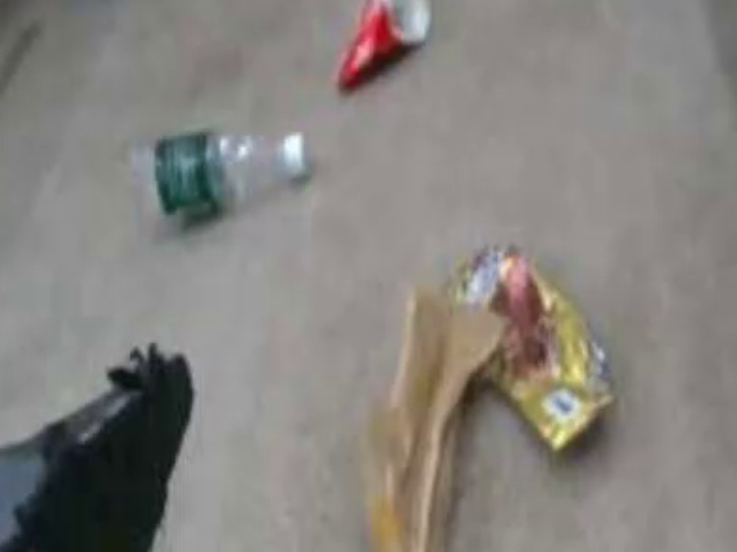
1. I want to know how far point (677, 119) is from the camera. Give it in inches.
Roughly 31.1 inches.
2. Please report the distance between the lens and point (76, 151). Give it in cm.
Roughly 118.8 centimeters.
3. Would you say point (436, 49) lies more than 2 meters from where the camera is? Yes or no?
No.
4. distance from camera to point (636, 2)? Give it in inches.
Roughly 37.2 inches.
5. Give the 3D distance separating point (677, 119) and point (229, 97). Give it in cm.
Roughly 55.8 centimeters.
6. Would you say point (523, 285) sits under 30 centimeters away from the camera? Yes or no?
No.
